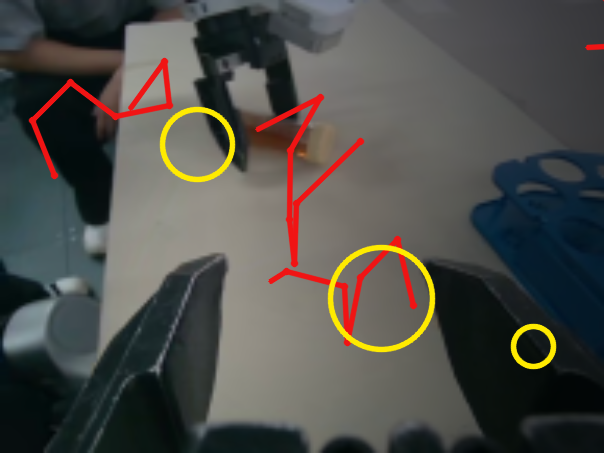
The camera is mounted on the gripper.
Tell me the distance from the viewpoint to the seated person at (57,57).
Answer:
820 millimeters
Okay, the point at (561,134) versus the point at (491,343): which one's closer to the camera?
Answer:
the point at (491,343)
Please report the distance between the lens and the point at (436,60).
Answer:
458 millimeters
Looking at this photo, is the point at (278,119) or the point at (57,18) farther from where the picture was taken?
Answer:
the point at (57,18)
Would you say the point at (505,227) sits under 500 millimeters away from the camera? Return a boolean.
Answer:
true
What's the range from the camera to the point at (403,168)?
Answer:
318 millimeters
